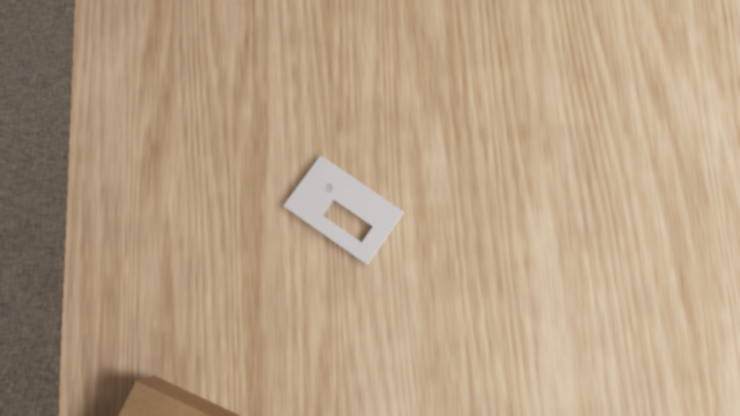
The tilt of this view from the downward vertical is 10°.
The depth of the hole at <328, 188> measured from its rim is 0.3 cm.
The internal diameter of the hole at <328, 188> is 1.0 cm.
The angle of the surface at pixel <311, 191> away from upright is 90°.
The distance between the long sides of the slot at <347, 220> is 2.2 cm.
